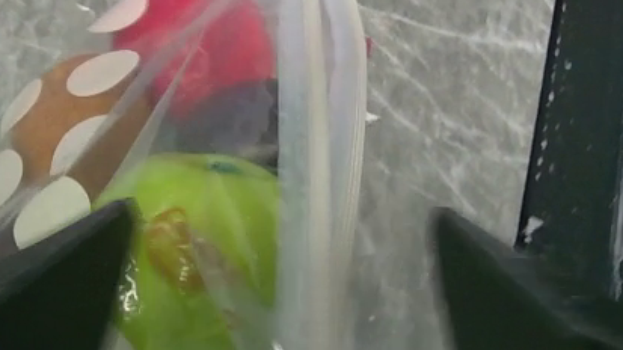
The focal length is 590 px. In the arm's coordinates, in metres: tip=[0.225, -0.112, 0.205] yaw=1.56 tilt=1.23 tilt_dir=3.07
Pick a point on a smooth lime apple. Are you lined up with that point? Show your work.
Smooth lime apple: at (163, 302)
Where the gripper would land if it went straight down: (231, 294)
Offset right in the picture ≈ -0.029 m
Offset up in the picture ≈ -0.020 m
Picture right, in the arm's axes = (cos(yaw), sin(yaw)) = (cos(1.56), sin(1.56)) = (0.011, 1.000)
Picture up, in the arm's axes = (-sin(yaw), cos(yaw)) = (-1.000, 0.011)
Move = offset right · picture right + offset up · picture up = -0.029 · (0.011, 1.000) + (-0.020) · (-1.000, 0.011) = (0.020, -0.029) m
Goal = tip + move = (0.225, -0.112) + (0.020, -0.029) = (0.245, -0.141) m
Length of the move = √(0.020² + (-0.029)²) = 0.035 m
Lined up (within 0.02 m)? 0.035 ≥ 0.02, so no
